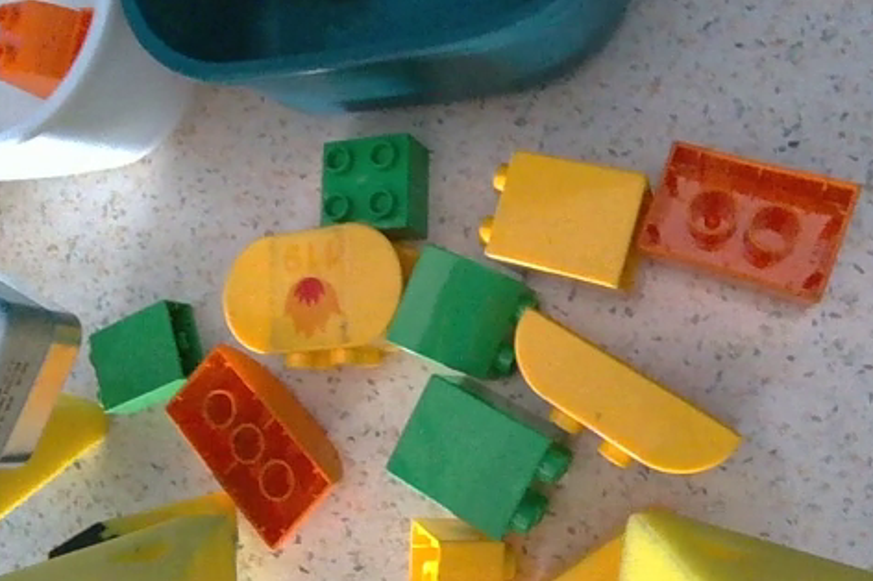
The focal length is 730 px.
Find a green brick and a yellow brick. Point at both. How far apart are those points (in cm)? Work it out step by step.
Green brick: at (472, 450), depth ~ 20.0 cm
Yellow brick: at (566, 217), depth ~ 19.9 cm
Difference across the image ~ 6.9 cm
Depth difference = 20.0 - 19.9 = 0.1 cm
Distance = sqrt(difference across the image**2 + depth difference**2) = sqrt(6.9**2 + 0.1**2) = 6.9 cm
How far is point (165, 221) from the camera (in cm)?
29.0
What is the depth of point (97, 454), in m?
0.287
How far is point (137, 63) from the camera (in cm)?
24.9
